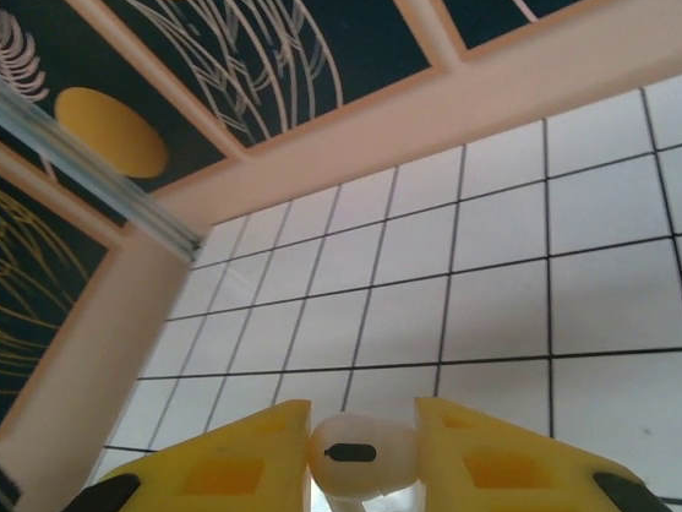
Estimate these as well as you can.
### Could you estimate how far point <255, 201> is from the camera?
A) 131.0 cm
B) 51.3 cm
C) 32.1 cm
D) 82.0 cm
D)

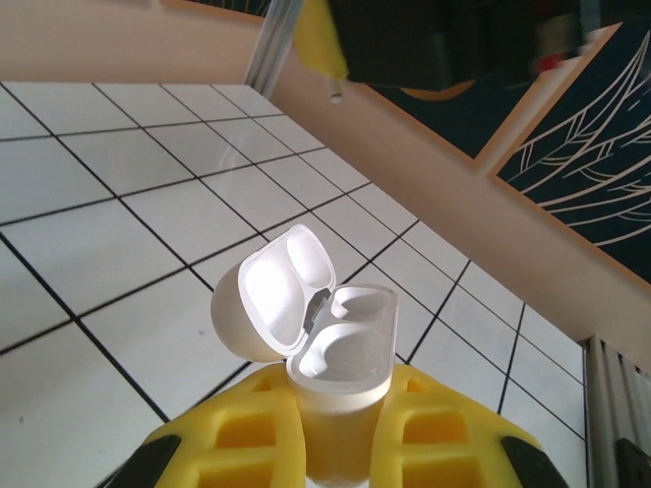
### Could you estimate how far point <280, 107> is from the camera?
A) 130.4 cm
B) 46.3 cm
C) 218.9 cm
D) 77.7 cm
D)

